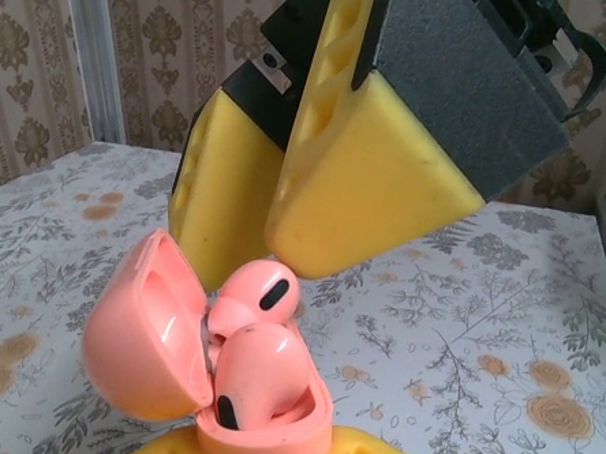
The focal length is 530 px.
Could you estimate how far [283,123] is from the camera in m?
0.18

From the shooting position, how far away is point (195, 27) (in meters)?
0.77

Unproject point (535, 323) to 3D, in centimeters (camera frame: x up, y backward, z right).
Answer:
(-8.1, -45.0, 19.1)

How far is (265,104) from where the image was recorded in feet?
0.58

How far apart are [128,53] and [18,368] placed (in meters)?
0.60

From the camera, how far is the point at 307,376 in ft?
0.27

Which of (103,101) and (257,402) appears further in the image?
(103,101)

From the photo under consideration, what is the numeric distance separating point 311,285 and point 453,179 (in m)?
0.39

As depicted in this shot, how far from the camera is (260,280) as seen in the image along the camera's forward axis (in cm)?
10.3

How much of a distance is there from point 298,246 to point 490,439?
28.7 cm

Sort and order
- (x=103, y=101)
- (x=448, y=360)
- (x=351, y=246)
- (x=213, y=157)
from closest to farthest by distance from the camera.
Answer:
(x=351, y=246), (x=213, y=157), (x=448, y=360), (x=103, y=101)

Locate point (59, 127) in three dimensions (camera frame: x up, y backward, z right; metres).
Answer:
(0.154, -0.802, -0.377)

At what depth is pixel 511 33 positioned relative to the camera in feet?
0.41

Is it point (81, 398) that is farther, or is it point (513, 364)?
point (513, 364)

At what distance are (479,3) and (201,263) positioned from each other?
0.10m

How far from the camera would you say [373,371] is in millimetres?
389

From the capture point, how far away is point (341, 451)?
0.255 feet

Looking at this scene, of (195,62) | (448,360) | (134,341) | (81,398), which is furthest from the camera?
(195,62)

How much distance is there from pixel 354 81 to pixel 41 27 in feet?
2.59

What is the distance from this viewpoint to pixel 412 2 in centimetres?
10.4

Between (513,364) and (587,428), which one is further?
(513,364)

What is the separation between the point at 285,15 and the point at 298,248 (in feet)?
0.28

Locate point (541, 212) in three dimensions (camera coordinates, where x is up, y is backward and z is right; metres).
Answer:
(0.016, -0.643, 0.275)
